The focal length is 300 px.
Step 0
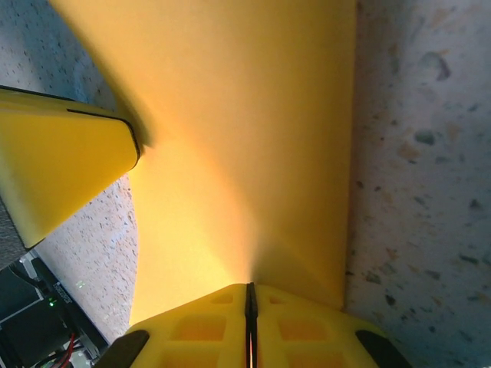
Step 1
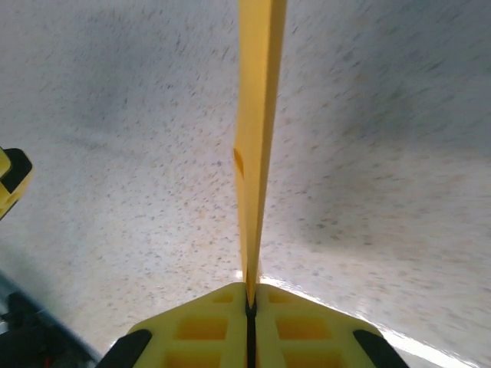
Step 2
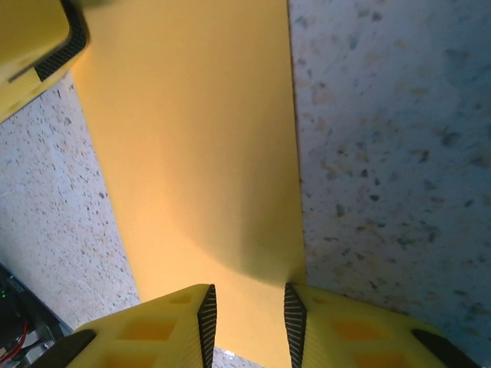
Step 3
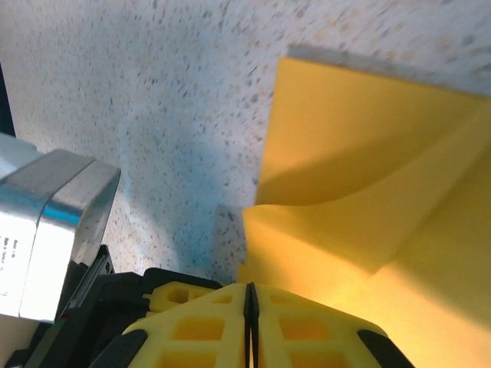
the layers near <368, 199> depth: 9.9 cm
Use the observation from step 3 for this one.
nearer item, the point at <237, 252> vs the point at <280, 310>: the point at <280, 310>
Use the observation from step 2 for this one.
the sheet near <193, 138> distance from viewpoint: 9.2 cm
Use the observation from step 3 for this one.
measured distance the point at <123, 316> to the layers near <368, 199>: 10.7 cm
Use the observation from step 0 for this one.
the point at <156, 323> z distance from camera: 6.5 cm
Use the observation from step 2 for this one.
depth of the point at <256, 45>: 6.8 cm
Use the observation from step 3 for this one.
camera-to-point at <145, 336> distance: 6.0 cm
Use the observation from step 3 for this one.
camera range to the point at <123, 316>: 12.4 cm
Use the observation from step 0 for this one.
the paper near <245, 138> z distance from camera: 7.2 cm
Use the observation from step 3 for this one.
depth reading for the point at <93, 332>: 11.7 cm
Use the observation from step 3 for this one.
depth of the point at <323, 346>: 5.7 cm
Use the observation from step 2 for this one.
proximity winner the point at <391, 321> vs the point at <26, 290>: the point at <391, 321>
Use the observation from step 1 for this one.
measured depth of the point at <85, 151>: 35.0 cm
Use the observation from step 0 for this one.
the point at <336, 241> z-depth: 6.6 cm
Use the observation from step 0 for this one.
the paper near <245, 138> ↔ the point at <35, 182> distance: 5.4 cm
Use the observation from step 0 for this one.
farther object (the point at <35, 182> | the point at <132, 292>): the point at <132, 292>
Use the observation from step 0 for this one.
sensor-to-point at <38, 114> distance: 7.4 cm
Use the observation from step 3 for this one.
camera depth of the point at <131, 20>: 17.6 cm
